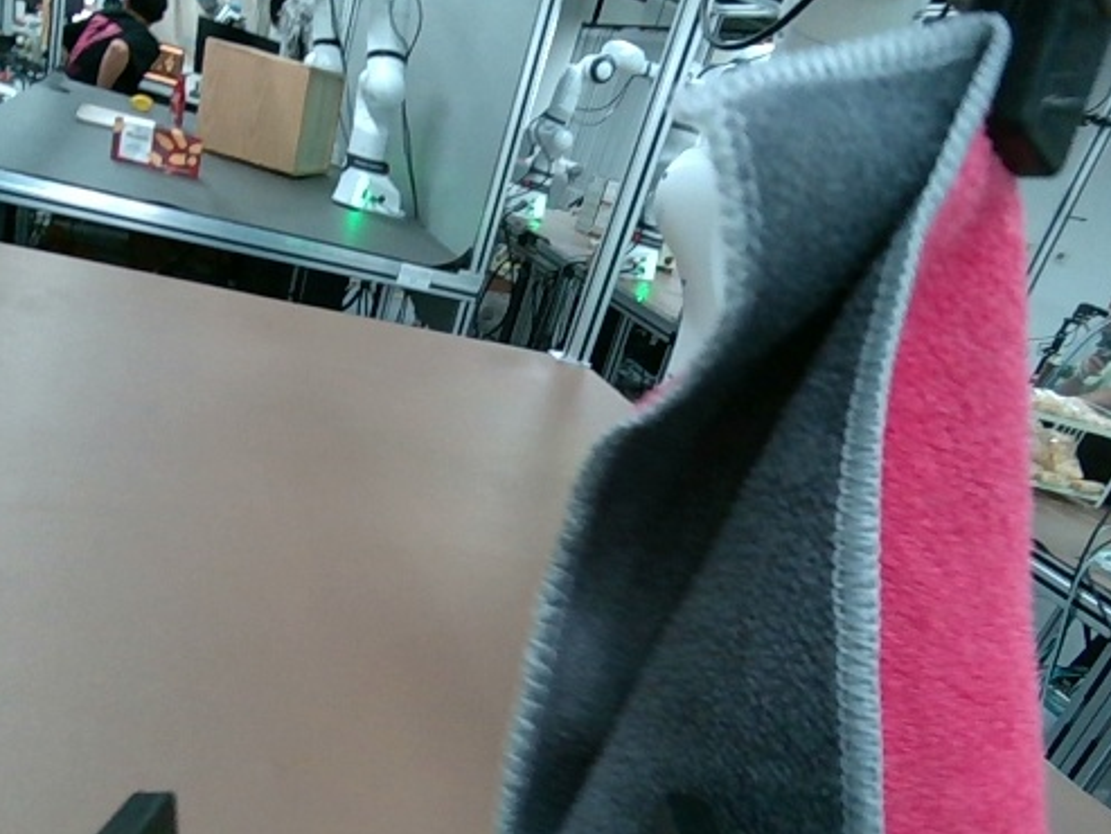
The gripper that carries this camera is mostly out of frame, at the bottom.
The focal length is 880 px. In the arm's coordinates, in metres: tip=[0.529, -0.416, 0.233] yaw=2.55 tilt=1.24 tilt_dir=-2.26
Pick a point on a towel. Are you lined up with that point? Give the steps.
Towel: at (758, 503)
Spot straight below the gripper: below the picture
Offset right in the picture ≈ 0.035 m
Offset up in the picture ≈ -0.003 m
Picture right, in the arm's axes = (cos(yaw), sin(yaw)) = (cos(2.55), sin(2.55)) = (-0.830, 0.558)
Picture up, in the arm's axes = (-sin(yaw), cos(yaw)) = (-0.558, -0.830)
Move = offset right × picture right + offset up × picture up = 0.035 × (-0.830, 0.558) + (-0.003) × (-0.558, -0.830) = (-0.027, 0.022) m
Target = tip + move = (0.529, -0.416) + (-0.027, 0.022) = (0.502, -0.394) m
Distance to move = √((-0.027)² + 0.022²) = 0.035 m
Lined up (within 0.02 m)? 0.035 ≥ 0.02, so no
